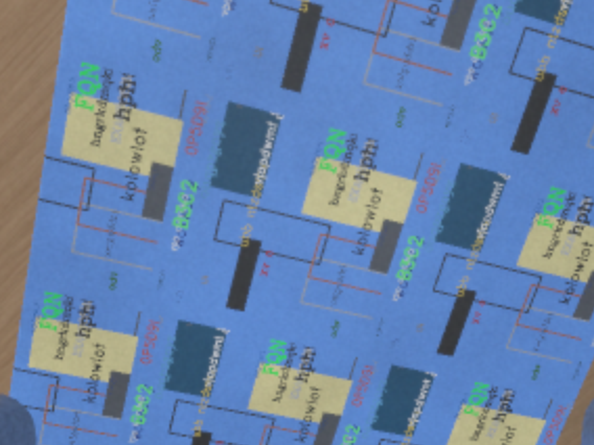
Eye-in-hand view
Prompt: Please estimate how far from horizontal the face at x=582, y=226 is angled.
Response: about 0°

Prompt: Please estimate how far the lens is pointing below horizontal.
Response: about 71°

